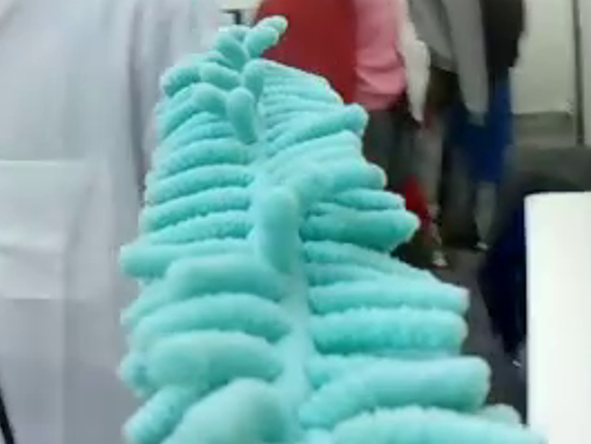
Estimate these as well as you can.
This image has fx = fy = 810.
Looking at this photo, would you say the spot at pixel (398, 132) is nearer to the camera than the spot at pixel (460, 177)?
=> Yes.
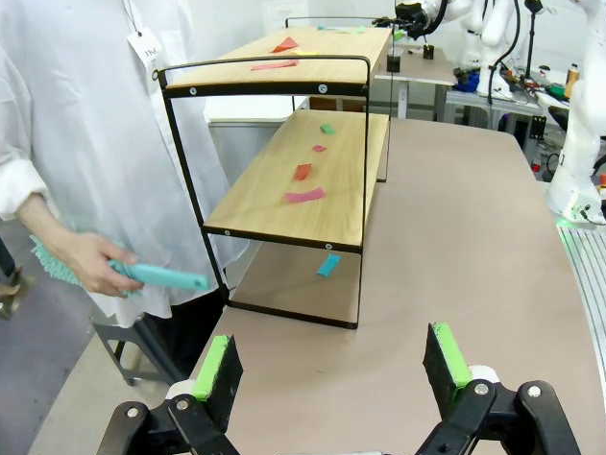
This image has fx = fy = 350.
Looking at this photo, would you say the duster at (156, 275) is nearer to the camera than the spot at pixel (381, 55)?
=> No.
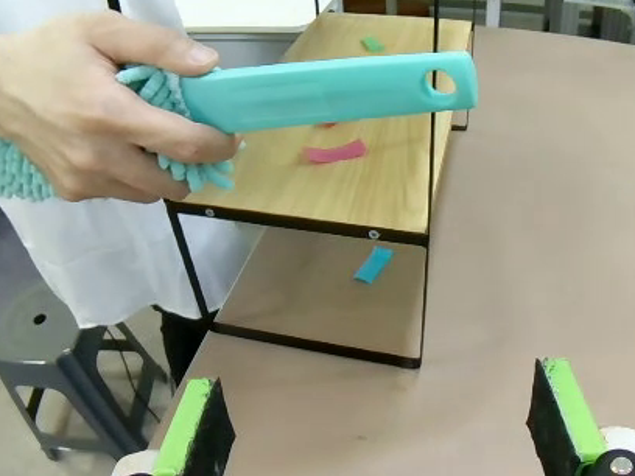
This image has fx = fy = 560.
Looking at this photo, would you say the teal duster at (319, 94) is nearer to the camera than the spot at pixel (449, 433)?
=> Yes.
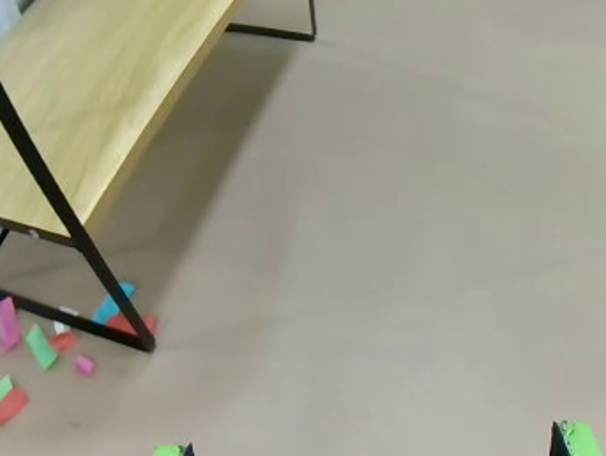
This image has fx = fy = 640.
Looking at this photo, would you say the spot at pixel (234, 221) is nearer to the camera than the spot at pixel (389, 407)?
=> No.
